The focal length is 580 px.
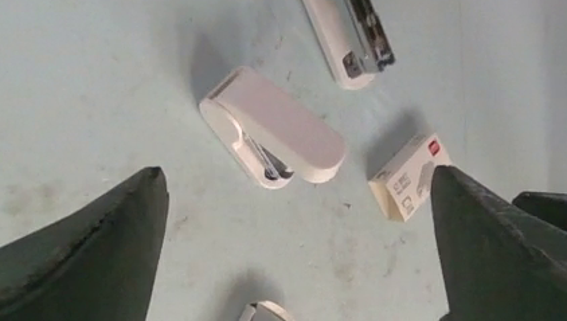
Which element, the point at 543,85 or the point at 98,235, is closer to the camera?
the point at 98,235

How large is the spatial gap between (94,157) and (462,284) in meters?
0.179

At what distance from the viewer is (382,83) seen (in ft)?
1.149

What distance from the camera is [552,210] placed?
0.756ft

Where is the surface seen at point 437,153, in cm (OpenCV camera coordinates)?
(9.7, -0.5, 35.9)

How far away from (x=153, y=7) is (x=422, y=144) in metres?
0.181

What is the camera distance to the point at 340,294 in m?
0.343

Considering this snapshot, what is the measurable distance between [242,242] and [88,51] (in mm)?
121

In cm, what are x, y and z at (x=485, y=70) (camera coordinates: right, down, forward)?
(14.8, -6.6, 41.1)

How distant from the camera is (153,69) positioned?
0.869 ft

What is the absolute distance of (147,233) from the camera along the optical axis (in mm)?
136

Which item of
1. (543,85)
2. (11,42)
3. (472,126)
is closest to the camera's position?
(11,42)

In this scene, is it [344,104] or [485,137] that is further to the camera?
[485,137]

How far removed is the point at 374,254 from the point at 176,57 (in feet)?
0.567

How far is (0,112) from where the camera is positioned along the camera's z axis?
0.753 ft

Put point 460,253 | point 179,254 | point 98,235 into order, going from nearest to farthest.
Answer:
1. point 98,235
2. point 460,253
3. point 179,254

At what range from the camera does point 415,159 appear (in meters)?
0.349

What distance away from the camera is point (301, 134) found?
9.98 inches

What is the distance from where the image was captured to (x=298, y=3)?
0.310 metres

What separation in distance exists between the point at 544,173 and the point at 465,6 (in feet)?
0.542

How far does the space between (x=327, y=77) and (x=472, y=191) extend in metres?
0.213

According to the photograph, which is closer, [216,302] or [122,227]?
[122,227]

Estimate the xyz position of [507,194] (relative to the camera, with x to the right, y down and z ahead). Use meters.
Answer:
(0.171, 0.025, 0.436)
